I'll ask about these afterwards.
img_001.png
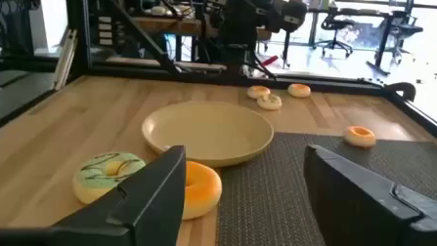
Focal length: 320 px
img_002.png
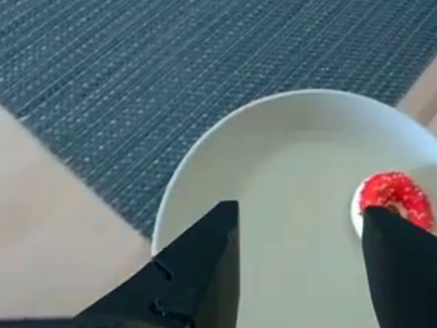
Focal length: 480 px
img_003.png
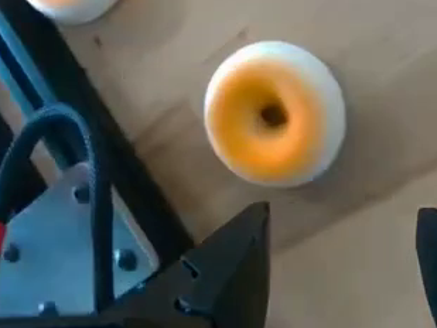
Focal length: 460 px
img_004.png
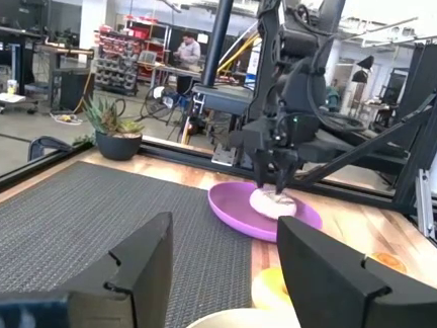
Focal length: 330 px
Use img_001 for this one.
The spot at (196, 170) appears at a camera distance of 37.0 cm.
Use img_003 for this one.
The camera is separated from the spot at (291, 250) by 18.1 cm.
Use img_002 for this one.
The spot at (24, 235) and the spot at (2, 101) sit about 8.1 cm from each other.
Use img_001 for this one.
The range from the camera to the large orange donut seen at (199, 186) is 34.9 cm.
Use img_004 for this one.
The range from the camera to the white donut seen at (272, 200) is 61.7 cm.
